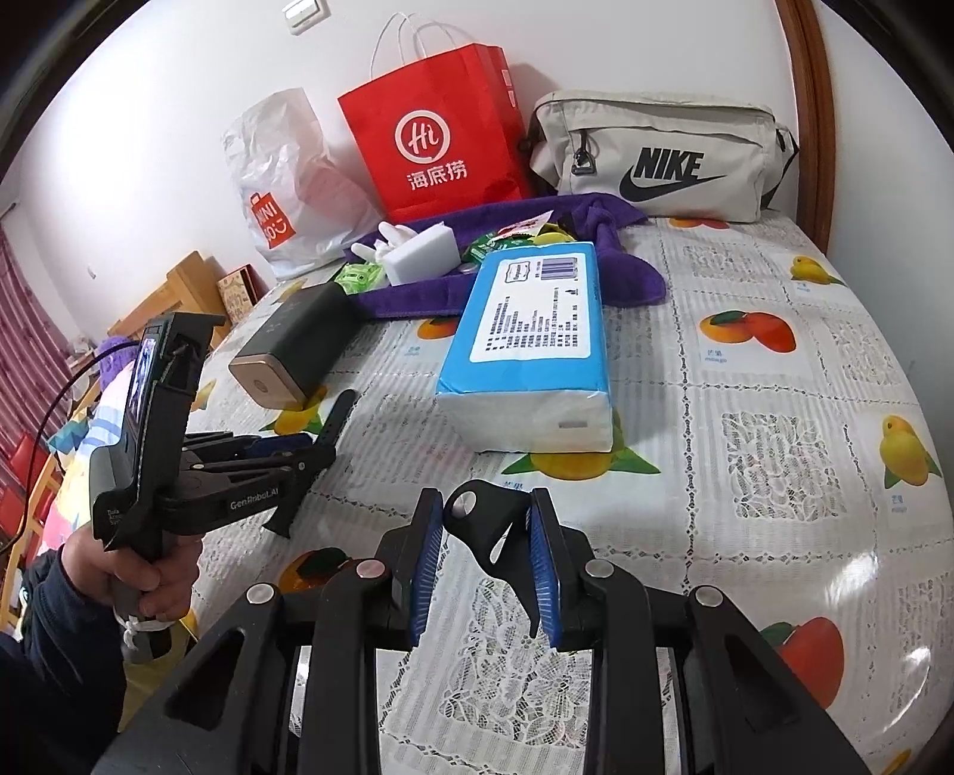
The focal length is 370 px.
Camera depth of the white plastic bag near x=303, y=208 relative to the wooden headboard near x=190, y=289: closer.
Relative to the wooden headboard near x=190, y=289, the beige Nike pouch is on the right in the image.
In terms of distance from the viewer, the white plastic bag near x=303, y=208 is, compared with the blue tissue pack, farther.
To place the wooden headboard near x=190, y=289 at the blue tissue pack, the robot would have to move it horizontally to the right in the image.
the wooden headboard near x=190, y=289 is the destination; in depth from the camera, the beige Nike pouch goes farther
Horizontal move in the image needed to bring the purple cloth near x=627, y=281 to the white plastic bag near x=303, y=208: left.
The way the blue tissue pack must go, vertically in the frame, to land at the white plastic bag near x=303, y=208 is up.
